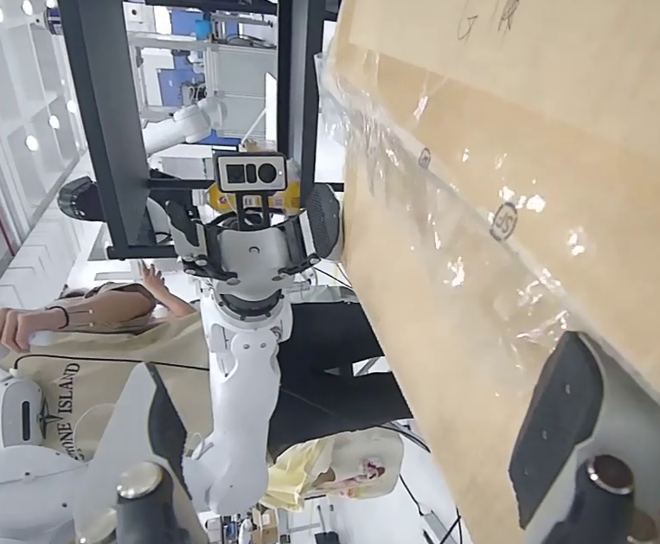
1. Using depth, how far is the surface at (x=572, y=201) from the surface at (x=605, y=48)? Answer in a sentence.
That's roughly 1.5 inches.
2. what depth is the surface at (x=114, y=24) at
Tell me briefly.
Maybe 31.5 inches.
3. In this picture, how far from the camera is the surface at (x=605, y=48)? Tell me briefly.
Somewhere near 3.8 inches.
